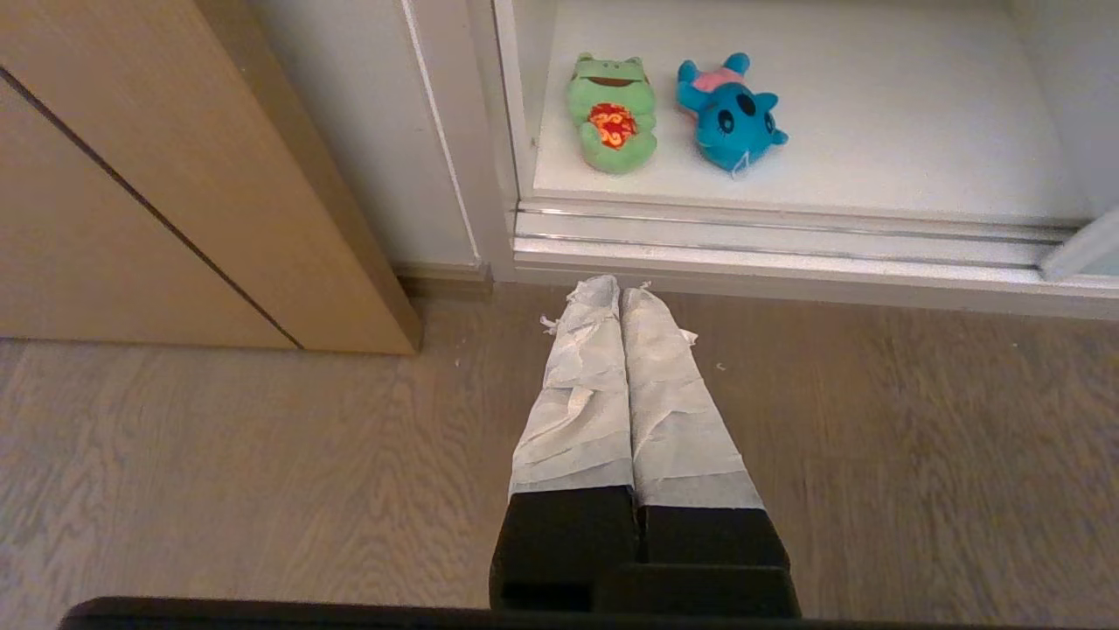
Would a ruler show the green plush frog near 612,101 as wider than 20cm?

no

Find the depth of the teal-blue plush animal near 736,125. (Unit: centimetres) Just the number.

73.3

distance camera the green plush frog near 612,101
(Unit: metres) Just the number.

0.768

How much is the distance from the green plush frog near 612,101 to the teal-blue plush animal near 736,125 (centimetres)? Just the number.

16.8

